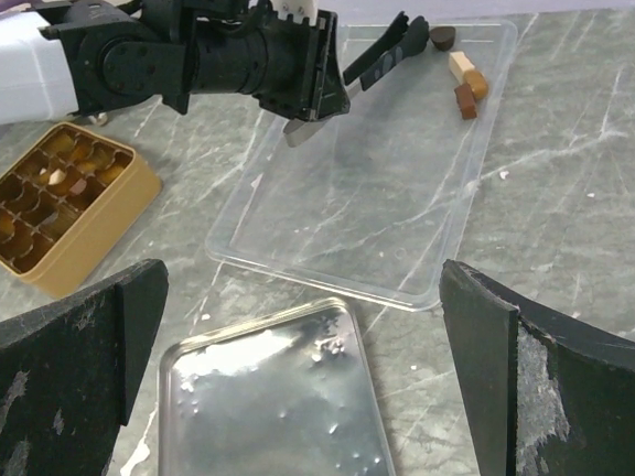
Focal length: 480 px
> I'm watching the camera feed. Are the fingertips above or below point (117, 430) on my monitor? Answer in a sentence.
The fingertips appear above point (117, 430) in the image.
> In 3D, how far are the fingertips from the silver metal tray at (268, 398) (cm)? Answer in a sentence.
From the end effector fingertips to the silver metal tray at (268, 398) it is 28.4 centimetres.
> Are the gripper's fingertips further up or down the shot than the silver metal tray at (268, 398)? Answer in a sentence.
In the shot, the gripper's fingertips appear further up.
